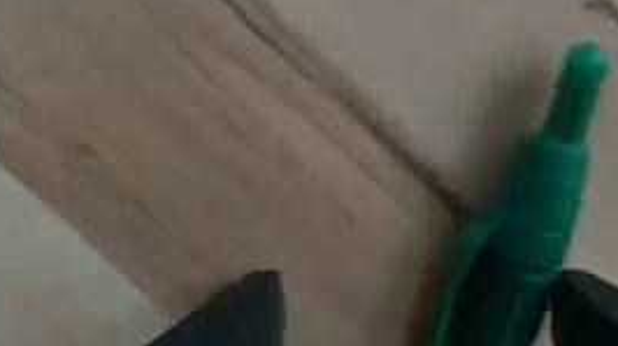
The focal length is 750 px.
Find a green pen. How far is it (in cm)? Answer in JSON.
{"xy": [507, 261], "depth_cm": 10.4}
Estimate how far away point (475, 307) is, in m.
0.11
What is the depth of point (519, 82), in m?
0.10
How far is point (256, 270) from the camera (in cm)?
10.6
